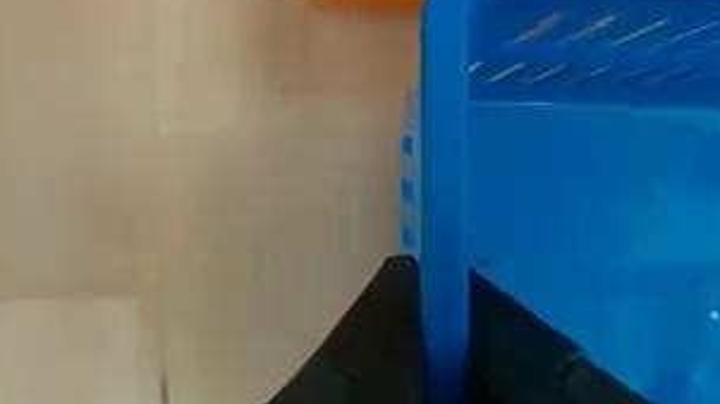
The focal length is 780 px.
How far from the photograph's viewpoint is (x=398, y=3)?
0.16 meters

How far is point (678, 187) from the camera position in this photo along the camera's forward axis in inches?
5.85

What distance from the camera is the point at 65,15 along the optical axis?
0.15 meters

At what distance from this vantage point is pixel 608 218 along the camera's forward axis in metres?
0.15

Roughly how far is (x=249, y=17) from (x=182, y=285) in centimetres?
5.6

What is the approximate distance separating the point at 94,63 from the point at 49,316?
0.05m

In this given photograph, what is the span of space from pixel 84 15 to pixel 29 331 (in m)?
0.06

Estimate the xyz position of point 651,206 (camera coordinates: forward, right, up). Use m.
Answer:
(0.148, 0.056, -0.001)

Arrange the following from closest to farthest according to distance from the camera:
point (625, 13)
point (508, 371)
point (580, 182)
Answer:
point (508, 371) → point (625, 13) → point (580, 182)

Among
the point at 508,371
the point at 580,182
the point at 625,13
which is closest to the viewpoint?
the point at 508,371

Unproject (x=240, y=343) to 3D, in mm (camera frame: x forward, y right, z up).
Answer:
(157, -24, -28)

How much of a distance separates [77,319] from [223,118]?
0.05 meters

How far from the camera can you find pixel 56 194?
153 millimetres

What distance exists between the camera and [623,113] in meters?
0.15

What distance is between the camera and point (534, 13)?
97 millimetres

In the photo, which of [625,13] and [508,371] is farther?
[625,13]

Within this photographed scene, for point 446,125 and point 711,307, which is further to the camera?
point 711,307

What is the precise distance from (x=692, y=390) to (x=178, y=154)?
11.1 centimetres

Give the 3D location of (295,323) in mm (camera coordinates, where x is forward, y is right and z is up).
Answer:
(159, -13, -24)

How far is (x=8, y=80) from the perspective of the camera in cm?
15.2

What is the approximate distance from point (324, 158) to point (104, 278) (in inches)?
1.95

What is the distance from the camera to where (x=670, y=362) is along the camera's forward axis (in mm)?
151

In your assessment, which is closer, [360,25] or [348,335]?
[348,335]
